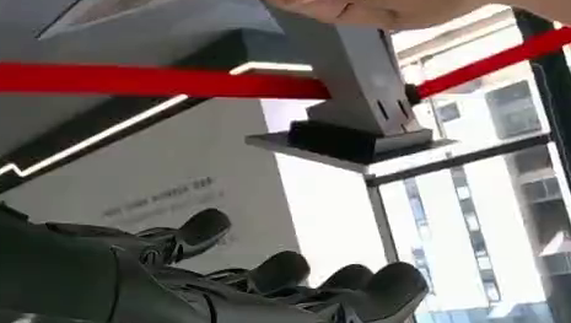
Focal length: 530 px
* **estimated depth of the spot at pixel column 418, row 213:** 3.9 m
* **estimated depth of the spot at pixel column 550, row 245:** 3.4 m
* **estimated depth of the spot at pixel column 237, row 176:** 3.3 m
* **estimated depth of the spot at pixel column 339, row 216:** 3.5 m
* **estimated depth of the spot at pixel column 117, row 43:** 2.8 m
